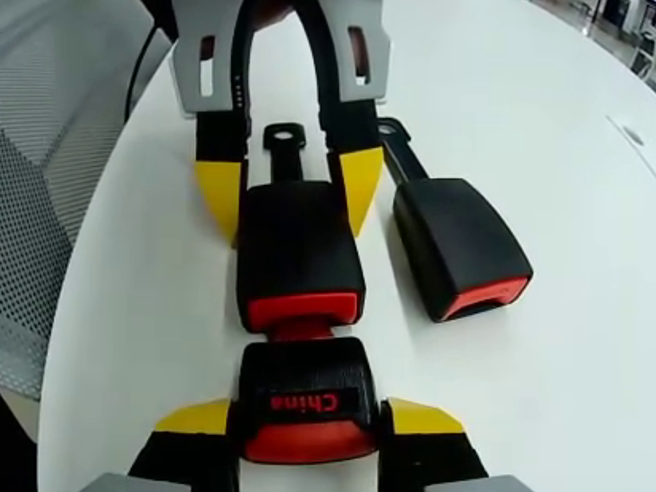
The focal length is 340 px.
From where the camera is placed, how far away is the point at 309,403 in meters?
0.107

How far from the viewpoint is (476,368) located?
142mm

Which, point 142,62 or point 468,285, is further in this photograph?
point 142,62

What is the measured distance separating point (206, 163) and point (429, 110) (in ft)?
0.656

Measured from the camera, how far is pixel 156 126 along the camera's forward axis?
0.796 feet

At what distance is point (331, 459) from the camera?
10.0 centimetres

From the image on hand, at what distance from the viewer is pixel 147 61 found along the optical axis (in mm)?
327

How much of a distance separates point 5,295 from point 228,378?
0.140 meters

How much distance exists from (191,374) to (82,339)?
0.213 feet

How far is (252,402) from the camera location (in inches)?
4.23

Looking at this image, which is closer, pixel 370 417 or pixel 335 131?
pixel 370 417

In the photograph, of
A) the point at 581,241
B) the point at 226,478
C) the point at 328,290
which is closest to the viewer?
the point at 226,478

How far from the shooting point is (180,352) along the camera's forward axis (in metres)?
0.136

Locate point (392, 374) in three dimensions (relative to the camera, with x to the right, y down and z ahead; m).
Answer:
(0.029, 0.056, 0.138)

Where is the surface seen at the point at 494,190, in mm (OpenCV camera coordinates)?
(117, -40, 215)

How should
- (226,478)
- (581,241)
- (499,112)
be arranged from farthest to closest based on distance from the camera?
(499,112) → (581,241) → (226,478)

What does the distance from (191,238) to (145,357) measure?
0.071 metres

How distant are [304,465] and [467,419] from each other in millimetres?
73

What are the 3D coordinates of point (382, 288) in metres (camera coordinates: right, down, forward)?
(0.027, 0.021, 0.164)

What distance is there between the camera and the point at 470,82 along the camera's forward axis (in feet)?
0.989

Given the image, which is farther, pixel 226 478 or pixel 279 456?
pixel 279 456

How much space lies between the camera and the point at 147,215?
18.4cm

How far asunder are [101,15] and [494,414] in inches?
19.76
